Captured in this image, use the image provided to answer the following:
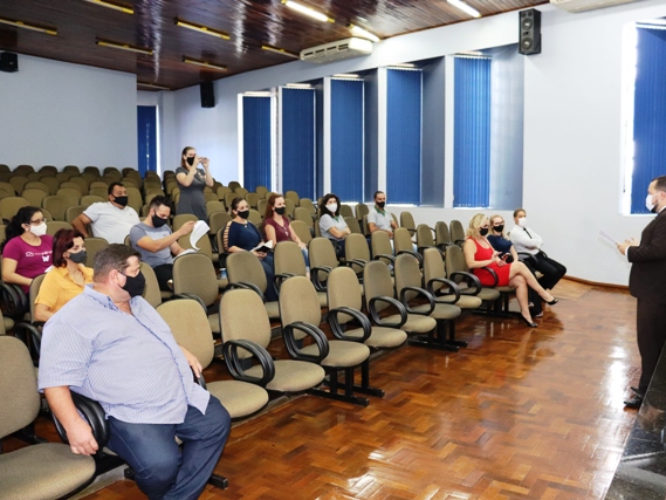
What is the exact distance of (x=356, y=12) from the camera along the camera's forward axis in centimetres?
920

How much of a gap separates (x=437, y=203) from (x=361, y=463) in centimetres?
781

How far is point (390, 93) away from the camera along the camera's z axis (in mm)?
10904

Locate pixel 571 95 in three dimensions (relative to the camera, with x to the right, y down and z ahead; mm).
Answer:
(3298, -2133, 8443)

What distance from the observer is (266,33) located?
10329mm

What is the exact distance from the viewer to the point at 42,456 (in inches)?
90.2

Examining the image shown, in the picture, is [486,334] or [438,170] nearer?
[486,334]

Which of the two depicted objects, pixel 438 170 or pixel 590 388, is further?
pixel 438 170

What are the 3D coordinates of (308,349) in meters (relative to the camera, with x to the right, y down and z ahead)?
(-0.15, 0.62, 3.83)

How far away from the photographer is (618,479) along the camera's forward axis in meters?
1.65

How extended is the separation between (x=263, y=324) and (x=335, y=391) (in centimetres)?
78

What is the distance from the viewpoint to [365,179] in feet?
38.7

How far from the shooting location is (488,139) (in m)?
9.76

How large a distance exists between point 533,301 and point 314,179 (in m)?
7.04

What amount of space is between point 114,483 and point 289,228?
11.1 ft

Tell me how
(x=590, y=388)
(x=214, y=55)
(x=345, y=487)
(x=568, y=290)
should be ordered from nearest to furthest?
1. (x=345, y=487)
2. (x=590, y=388)
3. (x=568, y=290)
4. (x=214, y=55)

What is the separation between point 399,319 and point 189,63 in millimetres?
9668

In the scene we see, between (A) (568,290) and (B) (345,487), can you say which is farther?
(A) (568,290)

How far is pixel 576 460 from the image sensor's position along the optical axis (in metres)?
3.12

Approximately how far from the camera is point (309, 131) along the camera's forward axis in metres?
12.8

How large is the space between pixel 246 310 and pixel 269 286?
161 cm

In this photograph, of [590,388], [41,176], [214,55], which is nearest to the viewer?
[590,388]

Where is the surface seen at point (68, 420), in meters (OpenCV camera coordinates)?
(-0.94, 0.61, 2.22)
